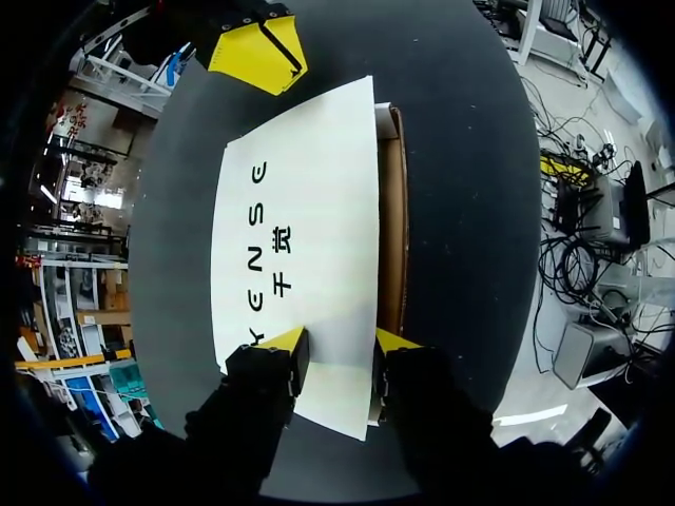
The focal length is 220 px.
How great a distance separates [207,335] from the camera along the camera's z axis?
0.693 feet

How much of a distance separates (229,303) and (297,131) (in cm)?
12.0

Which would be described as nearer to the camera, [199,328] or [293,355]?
[293,355]

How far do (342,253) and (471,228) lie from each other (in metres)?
0.093

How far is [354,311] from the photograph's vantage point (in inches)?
3.65

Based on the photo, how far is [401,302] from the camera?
0.137 m

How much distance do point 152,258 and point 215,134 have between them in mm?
232

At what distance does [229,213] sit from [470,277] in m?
0.169

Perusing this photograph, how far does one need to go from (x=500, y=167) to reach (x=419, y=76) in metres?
0.104

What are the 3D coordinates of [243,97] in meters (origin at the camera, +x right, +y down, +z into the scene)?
(-0.121, -0.189, 0.214)

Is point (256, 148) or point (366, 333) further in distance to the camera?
point (256, 148)

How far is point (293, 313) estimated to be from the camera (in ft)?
0.356

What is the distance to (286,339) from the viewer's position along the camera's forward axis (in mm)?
92

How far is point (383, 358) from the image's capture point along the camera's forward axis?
0.078 m

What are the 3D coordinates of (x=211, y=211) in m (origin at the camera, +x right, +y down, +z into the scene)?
(-0.140, -0.040, 0.213)

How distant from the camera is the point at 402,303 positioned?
5.41 inches

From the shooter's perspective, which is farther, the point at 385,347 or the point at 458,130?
the point at 458,130

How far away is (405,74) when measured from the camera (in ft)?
0.478

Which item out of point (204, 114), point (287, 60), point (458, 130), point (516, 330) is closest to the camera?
point (287, 60)

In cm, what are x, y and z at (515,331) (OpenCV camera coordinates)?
(12.2, 5.8, 11.1)

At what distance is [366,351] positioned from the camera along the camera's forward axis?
3.55 inches

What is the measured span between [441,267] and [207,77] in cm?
48.0

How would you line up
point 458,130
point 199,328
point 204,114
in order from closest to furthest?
point 458,130, point 199,328, point 204,114
